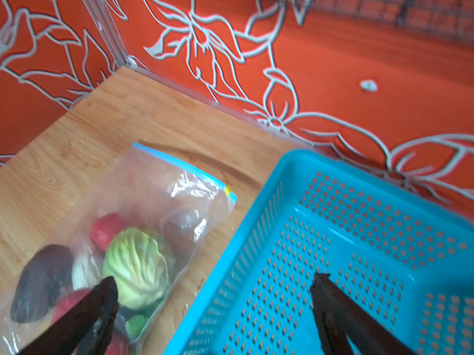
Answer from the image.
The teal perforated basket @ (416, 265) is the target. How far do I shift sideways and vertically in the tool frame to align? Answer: 27.4 centimeters right, then 13.9 centimeters down
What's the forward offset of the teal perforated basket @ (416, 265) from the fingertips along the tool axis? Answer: approximately 12.1 centimeters
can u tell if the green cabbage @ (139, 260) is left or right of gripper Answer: left
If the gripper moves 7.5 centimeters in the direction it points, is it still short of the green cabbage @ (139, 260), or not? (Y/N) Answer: Y
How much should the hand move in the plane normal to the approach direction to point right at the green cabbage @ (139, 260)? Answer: 9.1 centimeters left, then 11.7 centimeters down
